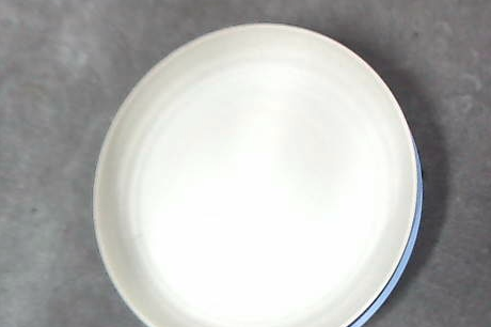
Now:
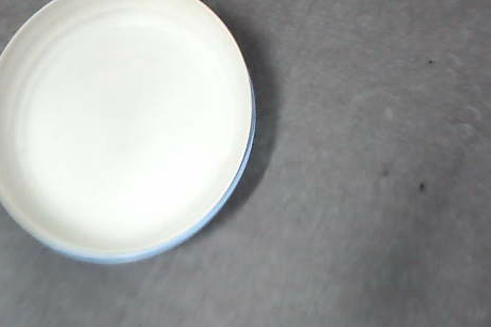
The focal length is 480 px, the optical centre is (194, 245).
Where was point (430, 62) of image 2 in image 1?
[416, 35]
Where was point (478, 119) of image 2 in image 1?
[478, 88]
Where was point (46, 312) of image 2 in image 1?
out of view
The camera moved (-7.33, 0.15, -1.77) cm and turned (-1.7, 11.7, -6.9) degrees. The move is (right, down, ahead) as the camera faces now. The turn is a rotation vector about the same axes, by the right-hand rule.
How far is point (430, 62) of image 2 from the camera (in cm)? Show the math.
In image 1: (416, 35)
Lens distortion: small
Without the rotation = (416, 35) rotated by (1.7, -11.7, 6.9) degrees = (330, 55)
Parallax in x = 330 - 430 = -100 px
Pixels from centre = 330 - 194 = 136 px
Depth = (focal length · move right - pixels from centre · move ahead) / parallax = (480 · (-7.33) - 136 · (-1.77)) / (-100) = (-3518.4 - (-240.72)) / (-100) = -3277.68 / (-100) = 32.8 cm
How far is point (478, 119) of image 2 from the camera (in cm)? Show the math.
In image 1: (478, 88)
Lens distortion: small
Without the rotation = (478, 88) rotated by (1.7, -11.7, 6.9) degrees = (376, 114)
Parallax in x = 376 - 478 = -102 px
Pixels from centre = 376 - 194 = 182 px
Depth = (focal length · move right - pixels from centre · move ahead) / parallax = (480 · (-7.33) - 182 · (-1.77)) / (-102) = (-3518.4 - (-322.14)) / (-102) = -3196.26 / (-102) = 31.3 cm
